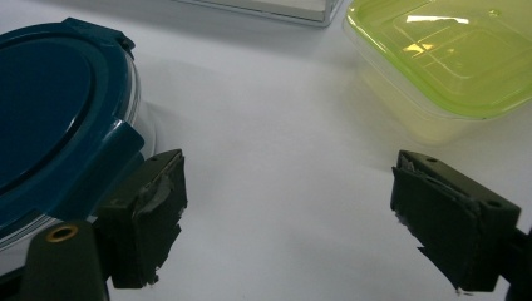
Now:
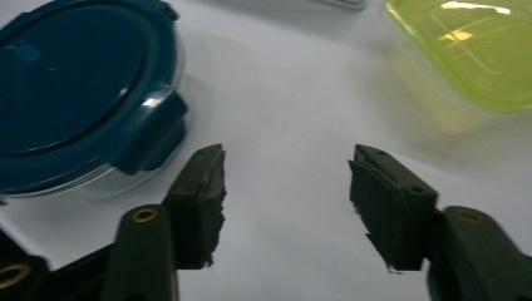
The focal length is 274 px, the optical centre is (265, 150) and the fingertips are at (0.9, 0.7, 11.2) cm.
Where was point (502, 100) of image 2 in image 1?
[477, 105]
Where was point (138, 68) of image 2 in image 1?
[86, 100]
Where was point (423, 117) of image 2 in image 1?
[400, 128]
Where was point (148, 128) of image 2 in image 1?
[96, 166]
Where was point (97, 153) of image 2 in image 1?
[33, 202]
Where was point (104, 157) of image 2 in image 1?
[41, 207]
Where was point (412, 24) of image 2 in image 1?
[376, 36]
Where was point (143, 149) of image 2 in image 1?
[92, 191]
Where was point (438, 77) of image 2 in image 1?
[409, 87]
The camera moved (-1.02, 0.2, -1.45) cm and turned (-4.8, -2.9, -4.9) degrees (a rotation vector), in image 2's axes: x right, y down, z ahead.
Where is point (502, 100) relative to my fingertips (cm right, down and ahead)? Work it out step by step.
Same point in image 1: (477, 105)
Lens distortion: small
Corrected for the turn = (477, 105) rotated by (4.8, 2.9, 4.9) degrees = (508, 99)
Shift in x = 508 - 502 = 6 px, too small to triangulate
Depth: about 13.9 cm
Right of the camera: about 12.2 cm
Down from the camera: about -2.5 cm
Offset = (right, down, depth) - fingertips = (12.2, -2.5, 13.9) - (0.9, 0.7, 11.2) = (11.3, -3.2, 2.7) cm
Would the fingertips close on that exact spot? no
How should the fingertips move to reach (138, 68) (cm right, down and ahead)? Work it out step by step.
Same point in image 1: (86, 100)
Lens distortion: small
Corrected for the turn = (86, 100) rotated by (4.8, 2.9, 4.9) degrees = (107, 63)
Shift in x = 107 - 138 = -31 px
Pixels from centre = 107 - 265 = -158 px
Depth = (focal length * move right - pixels from centre * move ahead) / shift = (274 * (-1.02) - (-158) * (-1.45)) / (-31) = (-279.48 - 229.1) / (-31) = -508.58 / (-31) = 16.4 cm
Right of the camera = (x - centre x) * depth / focal length = (138 - 265) * 16.4 / 274 = -7.6 cm
Down from the camera = (y - centre y) * depth / focal length = (68 - 150) * 16.4 / 274 = -4.9 cm
Offset = (right, down, depth) - fingertips = (-7.6, -4.9, 16.4) - (0.9, 0.7, 11.2) = (-8.5, -5.6, 5.2) cm
Would the fingertips close on that exact spot? no
